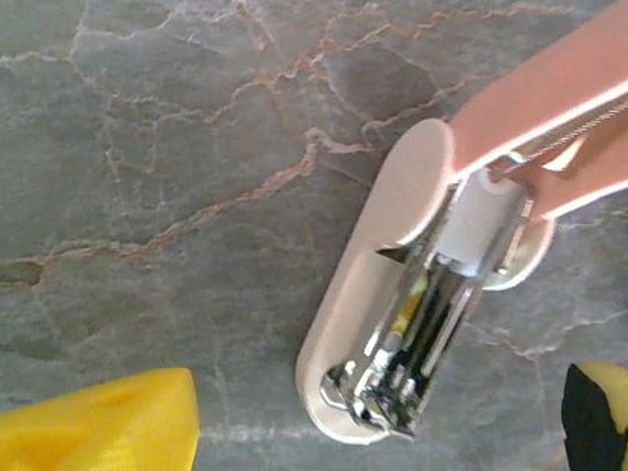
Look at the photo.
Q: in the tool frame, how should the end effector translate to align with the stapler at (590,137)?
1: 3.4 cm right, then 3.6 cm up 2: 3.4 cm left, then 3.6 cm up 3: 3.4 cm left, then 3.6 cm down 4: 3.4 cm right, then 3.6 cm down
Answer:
1
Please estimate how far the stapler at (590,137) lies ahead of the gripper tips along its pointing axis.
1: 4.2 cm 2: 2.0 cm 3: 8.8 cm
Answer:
2
